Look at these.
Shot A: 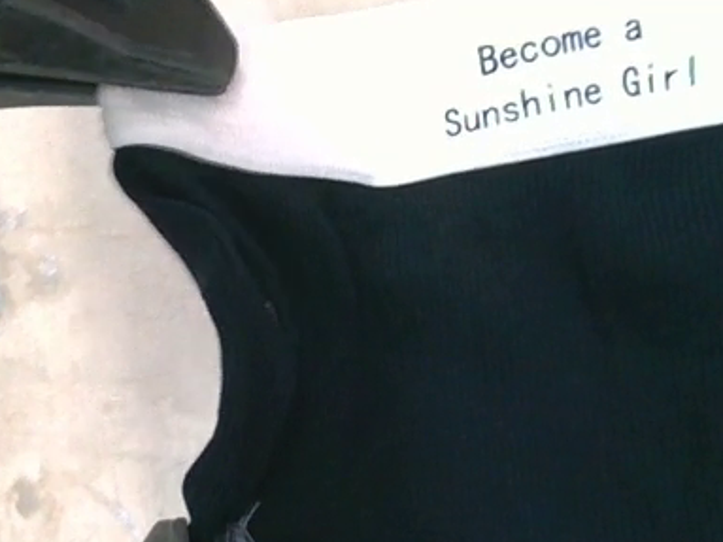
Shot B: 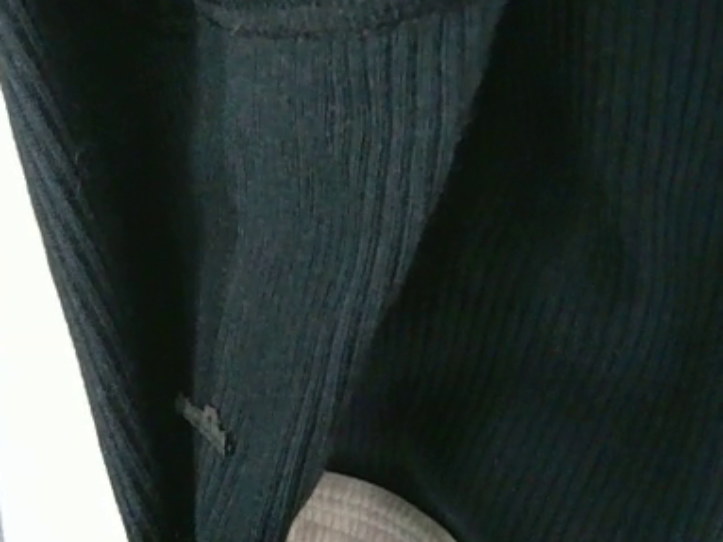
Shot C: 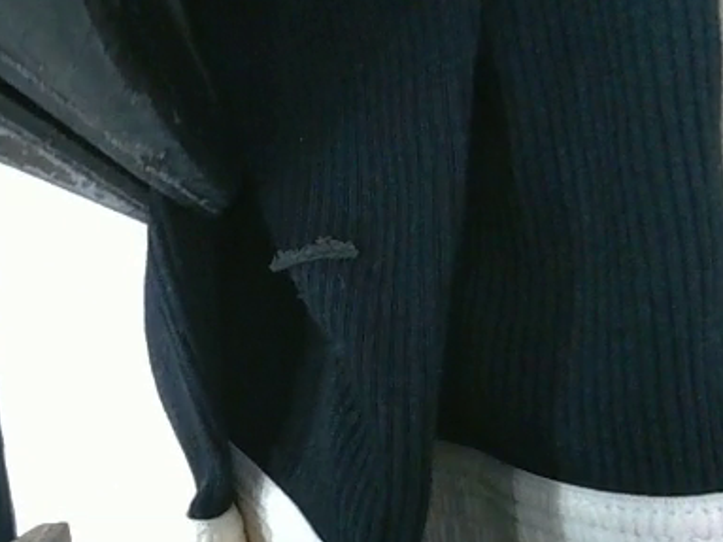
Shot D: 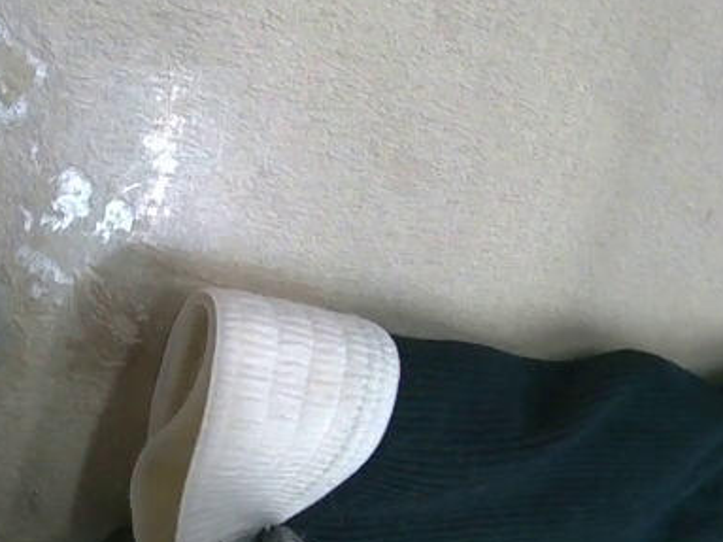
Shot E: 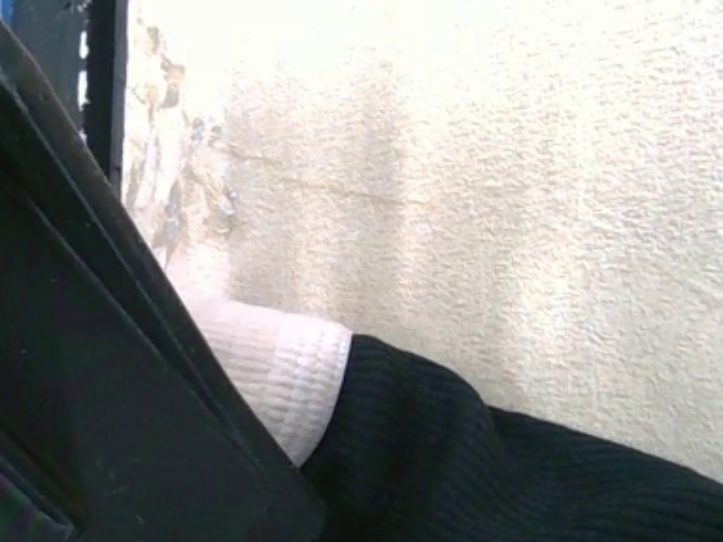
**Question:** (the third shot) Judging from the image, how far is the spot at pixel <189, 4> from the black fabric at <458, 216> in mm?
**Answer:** 64 mm

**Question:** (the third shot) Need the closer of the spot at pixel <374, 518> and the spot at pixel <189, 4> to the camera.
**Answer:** The spot at pixel <374, 518>

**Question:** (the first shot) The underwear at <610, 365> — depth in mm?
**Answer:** 200 mm

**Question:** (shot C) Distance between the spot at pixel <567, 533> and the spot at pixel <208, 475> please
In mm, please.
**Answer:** 50 mm

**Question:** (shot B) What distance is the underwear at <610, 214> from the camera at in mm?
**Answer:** 114 mm

